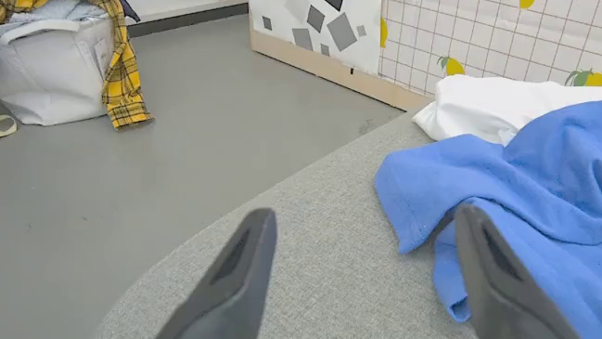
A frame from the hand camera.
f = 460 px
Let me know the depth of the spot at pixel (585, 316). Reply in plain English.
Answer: 21.8 centimetres.
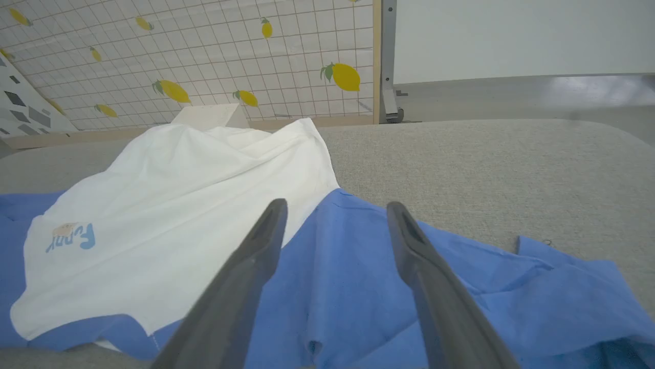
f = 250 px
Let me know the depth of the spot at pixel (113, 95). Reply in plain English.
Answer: 83.9 centimetres.
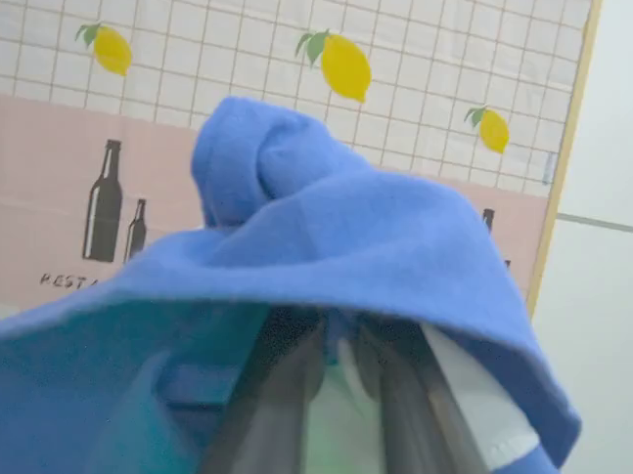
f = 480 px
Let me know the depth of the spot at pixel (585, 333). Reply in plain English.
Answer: 100.6 centimetres.
